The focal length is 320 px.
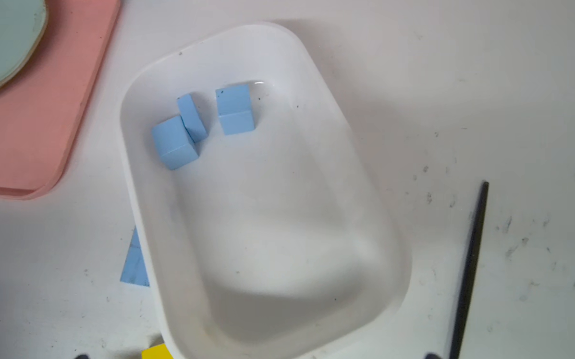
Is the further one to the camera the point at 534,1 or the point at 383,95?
the point at 534,1

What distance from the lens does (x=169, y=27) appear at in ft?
1.204

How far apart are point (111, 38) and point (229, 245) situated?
27.7cm

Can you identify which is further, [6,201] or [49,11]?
[49,11]

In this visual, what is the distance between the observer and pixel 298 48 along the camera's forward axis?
275mm

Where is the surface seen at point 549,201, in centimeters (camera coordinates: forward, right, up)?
(27.9, 20.7, -1.7)

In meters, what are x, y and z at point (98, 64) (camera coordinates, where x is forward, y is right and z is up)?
(0.345, -0.212, 0.120)

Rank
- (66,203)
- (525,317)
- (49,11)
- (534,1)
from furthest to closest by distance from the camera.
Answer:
(49,11) → (534,1) → (66,203) → (525,317)

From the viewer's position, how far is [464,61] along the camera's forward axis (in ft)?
1.085

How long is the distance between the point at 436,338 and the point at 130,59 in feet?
1.267

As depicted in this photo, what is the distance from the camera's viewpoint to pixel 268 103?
0.318 m

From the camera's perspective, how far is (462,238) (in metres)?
0.271

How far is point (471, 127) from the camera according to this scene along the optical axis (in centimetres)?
30.5

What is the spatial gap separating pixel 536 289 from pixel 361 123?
178 millimetres

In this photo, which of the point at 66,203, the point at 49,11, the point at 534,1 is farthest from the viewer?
the point at 49,11

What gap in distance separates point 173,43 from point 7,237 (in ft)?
0.822

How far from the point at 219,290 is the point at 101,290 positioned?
107 millimetres

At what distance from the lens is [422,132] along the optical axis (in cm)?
30.6

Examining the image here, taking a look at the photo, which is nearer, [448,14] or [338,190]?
[338,190]

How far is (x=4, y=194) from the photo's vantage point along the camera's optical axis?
0.296 metres

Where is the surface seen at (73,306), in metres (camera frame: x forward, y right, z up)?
(0.261, -0.186, -0.103)

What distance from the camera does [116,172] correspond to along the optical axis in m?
0.305

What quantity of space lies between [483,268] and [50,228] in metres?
0.376
